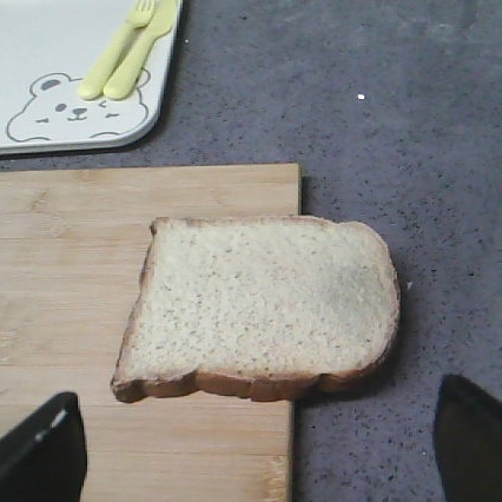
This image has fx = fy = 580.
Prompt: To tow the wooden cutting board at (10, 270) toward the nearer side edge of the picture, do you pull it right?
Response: no

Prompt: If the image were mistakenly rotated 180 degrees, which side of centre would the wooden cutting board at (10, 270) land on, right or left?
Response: right

